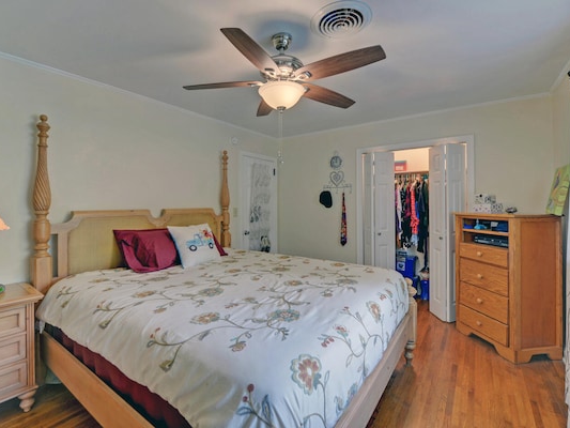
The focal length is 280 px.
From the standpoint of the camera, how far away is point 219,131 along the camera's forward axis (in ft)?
11.4

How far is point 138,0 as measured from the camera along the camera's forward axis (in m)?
1.39

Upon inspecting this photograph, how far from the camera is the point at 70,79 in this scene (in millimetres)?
2170

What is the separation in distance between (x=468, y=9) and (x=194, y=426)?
2307 millimetres

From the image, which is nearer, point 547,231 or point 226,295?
point 226,295

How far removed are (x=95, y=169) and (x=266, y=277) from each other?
1.77m

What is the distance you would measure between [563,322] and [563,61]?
207 cm

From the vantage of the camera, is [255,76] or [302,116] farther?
[302,116]

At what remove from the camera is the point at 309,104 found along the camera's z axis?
2.98 meters

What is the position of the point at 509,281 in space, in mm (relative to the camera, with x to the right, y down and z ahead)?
(1860, 566, 2450)

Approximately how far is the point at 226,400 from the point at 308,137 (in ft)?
12.6

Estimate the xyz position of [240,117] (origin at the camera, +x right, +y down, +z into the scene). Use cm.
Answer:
(-56, -117, 333)

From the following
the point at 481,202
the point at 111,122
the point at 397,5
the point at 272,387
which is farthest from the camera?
the point at 481,202

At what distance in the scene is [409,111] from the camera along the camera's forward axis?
10.8 feet

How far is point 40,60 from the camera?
6.35 feet

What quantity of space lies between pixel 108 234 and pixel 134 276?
629 millimetres

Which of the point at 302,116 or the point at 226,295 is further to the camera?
the point at 302,116

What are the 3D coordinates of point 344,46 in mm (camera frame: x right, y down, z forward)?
(387, -1105, 1863)

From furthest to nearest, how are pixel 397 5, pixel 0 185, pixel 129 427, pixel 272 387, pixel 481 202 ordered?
pixel 481 202
pixel 0 185
pixel 397 5
pixel 129 427
pixel 272 387

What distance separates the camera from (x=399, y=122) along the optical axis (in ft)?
11.5

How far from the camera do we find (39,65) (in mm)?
1995

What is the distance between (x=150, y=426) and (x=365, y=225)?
3290 mm

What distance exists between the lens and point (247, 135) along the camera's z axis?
12.7ft
